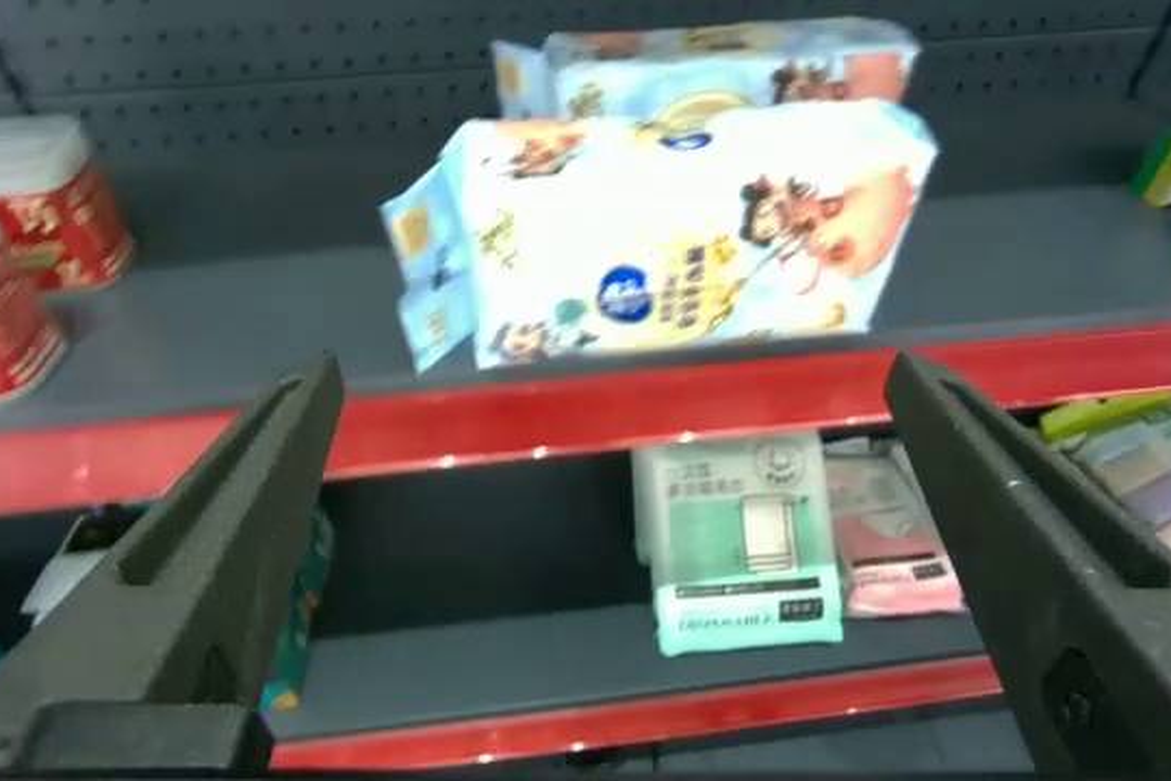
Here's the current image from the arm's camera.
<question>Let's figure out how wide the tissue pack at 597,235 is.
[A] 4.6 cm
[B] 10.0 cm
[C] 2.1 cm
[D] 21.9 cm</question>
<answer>B</answer>
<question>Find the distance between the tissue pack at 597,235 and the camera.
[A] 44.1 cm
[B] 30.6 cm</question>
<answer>B</answer>
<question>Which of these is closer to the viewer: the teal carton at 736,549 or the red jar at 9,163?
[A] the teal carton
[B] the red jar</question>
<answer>B</answer>
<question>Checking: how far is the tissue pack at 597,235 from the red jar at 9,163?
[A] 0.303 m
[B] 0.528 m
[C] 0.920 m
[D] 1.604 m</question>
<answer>A</answer>
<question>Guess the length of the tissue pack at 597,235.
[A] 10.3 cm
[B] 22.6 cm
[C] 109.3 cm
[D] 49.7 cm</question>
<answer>B</answer>
